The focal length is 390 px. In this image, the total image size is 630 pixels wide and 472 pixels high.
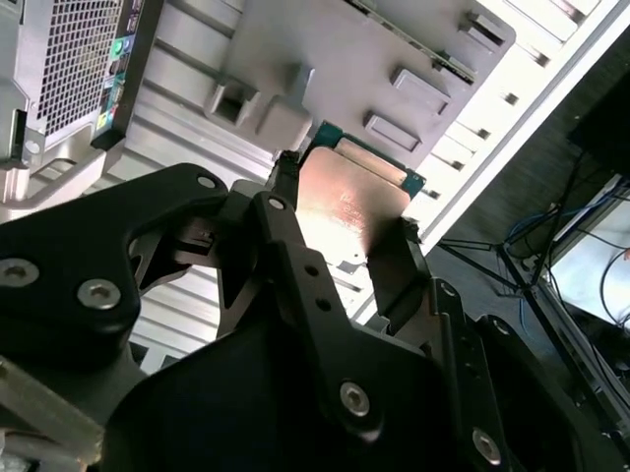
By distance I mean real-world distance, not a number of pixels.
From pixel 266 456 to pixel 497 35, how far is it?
36.0cm

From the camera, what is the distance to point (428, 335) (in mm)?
98

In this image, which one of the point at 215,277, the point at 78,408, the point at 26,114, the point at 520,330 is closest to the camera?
the point at 78,408

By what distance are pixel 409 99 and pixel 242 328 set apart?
0.342 metres

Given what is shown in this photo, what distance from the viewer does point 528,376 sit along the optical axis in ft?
0.311

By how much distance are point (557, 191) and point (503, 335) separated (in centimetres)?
147.8

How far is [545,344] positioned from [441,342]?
198.1 cm

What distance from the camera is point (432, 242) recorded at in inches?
18.28

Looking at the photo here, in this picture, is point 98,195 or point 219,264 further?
point 219,264

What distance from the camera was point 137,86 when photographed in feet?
1.174

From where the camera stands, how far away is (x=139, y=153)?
1.365 ft

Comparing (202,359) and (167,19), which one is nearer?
(202,359)

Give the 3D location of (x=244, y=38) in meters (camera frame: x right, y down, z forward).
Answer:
(-0.061, -0.174, 0.346)

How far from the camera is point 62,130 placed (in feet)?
0.948

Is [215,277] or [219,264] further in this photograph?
[215,277]

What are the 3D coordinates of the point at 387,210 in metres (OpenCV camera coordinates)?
(0.028, -0.009, 0.148)

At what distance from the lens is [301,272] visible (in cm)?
8.4

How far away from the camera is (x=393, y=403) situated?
0.234 ft

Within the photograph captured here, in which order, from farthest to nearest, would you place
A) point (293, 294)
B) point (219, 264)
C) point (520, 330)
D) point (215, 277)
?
point (520, 330), point (215, 277), point (219, 264), point (293, 294)

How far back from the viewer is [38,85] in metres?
0.233

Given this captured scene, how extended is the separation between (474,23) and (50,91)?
0.320 meters

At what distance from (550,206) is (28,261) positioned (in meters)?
1.579

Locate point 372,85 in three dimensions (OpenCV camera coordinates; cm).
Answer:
(5.5, -13.9, 36.3)
